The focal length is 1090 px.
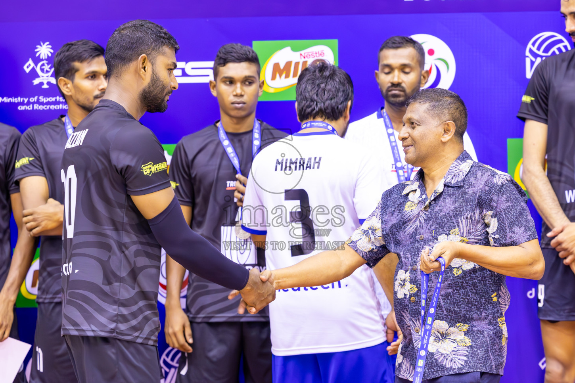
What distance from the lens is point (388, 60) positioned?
747 cm

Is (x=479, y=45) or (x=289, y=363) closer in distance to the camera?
(x=289, y=363)

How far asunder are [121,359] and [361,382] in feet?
5.47

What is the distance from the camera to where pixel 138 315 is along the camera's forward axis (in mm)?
4491

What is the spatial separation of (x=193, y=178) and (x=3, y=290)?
4.72 ft

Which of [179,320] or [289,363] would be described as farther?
[179,320]

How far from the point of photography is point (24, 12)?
8.32m

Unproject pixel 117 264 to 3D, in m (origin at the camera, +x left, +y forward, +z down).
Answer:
(0.69, 4.40, 0.30)

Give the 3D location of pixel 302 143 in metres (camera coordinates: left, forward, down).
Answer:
(-0.08, 5.83, -0.26)

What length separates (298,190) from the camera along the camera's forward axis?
18.8 ft

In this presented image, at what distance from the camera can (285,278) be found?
5.22m

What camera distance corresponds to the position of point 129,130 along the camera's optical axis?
14.2 feet

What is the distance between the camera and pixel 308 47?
8.13 m

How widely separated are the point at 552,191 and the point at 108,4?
364 cm

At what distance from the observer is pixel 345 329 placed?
5.62 m

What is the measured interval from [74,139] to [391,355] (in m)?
2.86

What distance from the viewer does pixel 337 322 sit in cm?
563

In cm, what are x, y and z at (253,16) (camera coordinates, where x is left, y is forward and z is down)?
(26, 821, -132)

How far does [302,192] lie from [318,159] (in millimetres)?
192

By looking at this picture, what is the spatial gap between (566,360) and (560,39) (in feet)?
8.06
